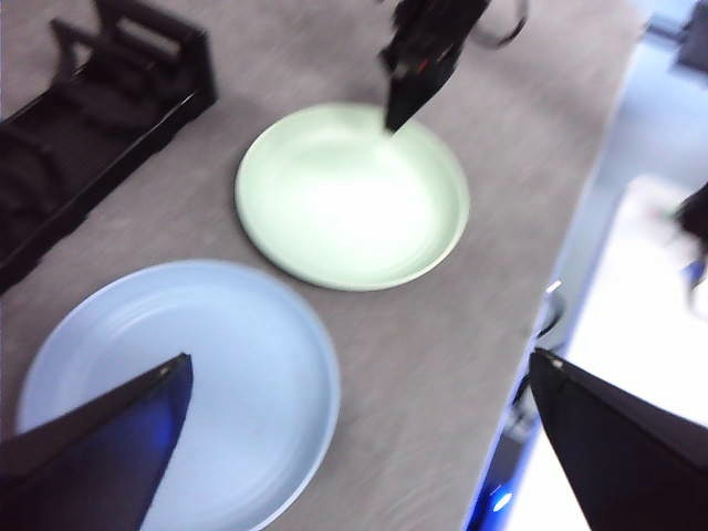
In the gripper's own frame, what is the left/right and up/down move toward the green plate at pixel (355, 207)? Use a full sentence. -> It's 0.6 centimeters left and 3.8 centimeters down in the gripper's frame.
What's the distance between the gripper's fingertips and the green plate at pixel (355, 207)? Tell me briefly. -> roughly 33.7 centimeters
